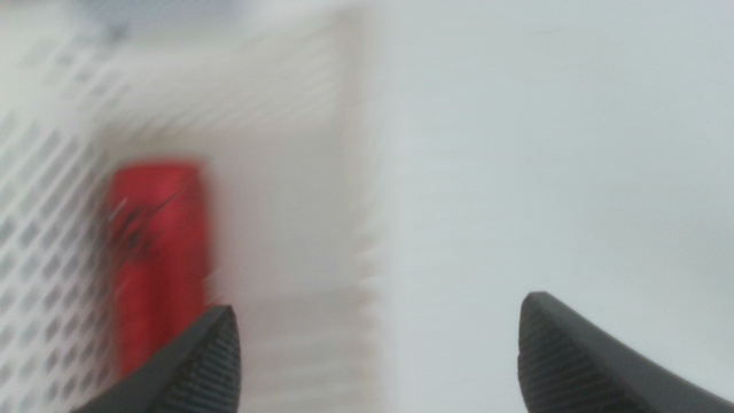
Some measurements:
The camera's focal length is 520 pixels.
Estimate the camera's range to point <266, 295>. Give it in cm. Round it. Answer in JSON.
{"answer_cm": 33}
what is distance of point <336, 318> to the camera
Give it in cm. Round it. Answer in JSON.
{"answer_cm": 33}
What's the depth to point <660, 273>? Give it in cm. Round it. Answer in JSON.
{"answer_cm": 34}
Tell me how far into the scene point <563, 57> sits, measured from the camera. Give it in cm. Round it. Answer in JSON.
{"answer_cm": 37}
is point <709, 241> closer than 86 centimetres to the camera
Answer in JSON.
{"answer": true}
